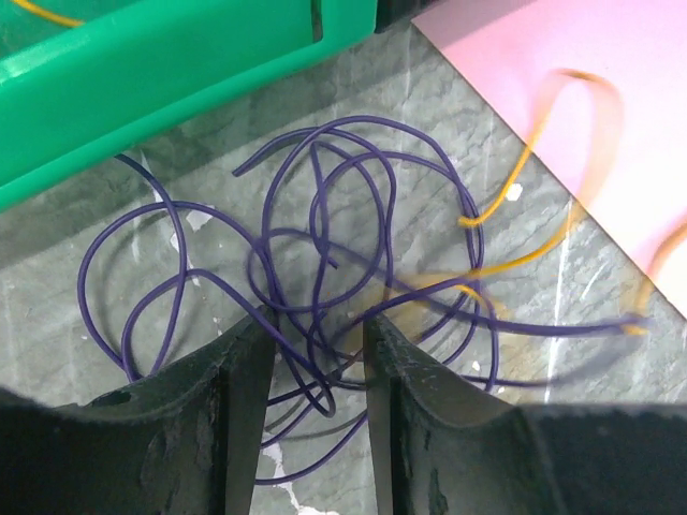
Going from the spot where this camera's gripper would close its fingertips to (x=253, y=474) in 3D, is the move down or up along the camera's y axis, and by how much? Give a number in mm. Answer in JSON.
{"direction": "down", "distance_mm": 39}

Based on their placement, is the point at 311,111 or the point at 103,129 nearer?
the point at 103,129

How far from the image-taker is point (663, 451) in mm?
32

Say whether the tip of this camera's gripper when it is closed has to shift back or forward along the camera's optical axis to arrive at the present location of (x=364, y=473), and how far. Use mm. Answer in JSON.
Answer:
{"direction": "forward", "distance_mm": 26}

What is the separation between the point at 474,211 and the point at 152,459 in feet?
0.46

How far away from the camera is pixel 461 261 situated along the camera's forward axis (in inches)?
6.75

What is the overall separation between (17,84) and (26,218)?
57 millimetres

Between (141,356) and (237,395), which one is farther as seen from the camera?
(141,356)

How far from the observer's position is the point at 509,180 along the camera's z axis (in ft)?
0.56

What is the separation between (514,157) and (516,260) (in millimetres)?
39

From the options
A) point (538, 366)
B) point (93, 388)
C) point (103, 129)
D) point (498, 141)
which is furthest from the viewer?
point (538, 366)

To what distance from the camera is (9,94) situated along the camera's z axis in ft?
0.27

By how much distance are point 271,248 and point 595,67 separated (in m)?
0.14

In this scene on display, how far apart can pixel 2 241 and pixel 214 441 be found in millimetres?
91

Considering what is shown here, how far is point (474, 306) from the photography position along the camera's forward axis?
0.18 meters

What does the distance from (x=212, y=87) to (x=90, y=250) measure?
0.210 ft

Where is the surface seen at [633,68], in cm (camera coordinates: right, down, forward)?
(11.2, -7.3, 17.9)

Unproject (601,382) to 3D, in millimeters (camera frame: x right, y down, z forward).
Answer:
(115, 55, 206)

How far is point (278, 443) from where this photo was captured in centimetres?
16.2

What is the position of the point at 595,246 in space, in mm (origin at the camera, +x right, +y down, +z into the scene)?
(103, -5, 191)

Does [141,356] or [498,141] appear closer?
[141,356]

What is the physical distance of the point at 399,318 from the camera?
0.17m

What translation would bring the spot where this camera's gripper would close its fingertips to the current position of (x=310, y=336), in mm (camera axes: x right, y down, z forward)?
(-2, 9, 9)

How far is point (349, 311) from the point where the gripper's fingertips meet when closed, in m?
0.02

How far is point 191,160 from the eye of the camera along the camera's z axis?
0.447 feet

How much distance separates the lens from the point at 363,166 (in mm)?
153

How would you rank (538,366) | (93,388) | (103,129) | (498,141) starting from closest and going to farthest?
(103,129) → (93,388) → (498,141) → (538,366)
